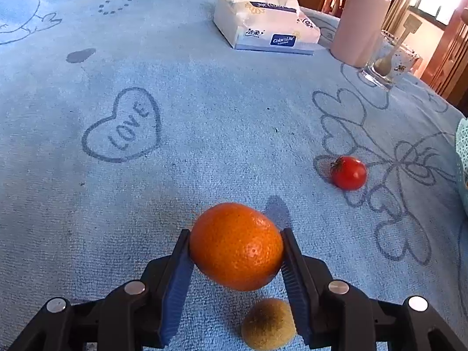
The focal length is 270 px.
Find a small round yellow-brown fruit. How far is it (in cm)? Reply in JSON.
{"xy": [267, 326], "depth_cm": 10.6}
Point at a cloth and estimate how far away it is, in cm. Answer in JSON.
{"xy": [64, 127], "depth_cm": 17.3}
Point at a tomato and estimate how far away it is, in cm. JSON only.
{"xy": [350, 173], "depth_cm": 18.8}
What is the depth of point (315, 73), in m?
0.311
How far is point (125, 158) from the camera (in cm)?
17.2
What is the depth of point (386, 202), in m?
0.199
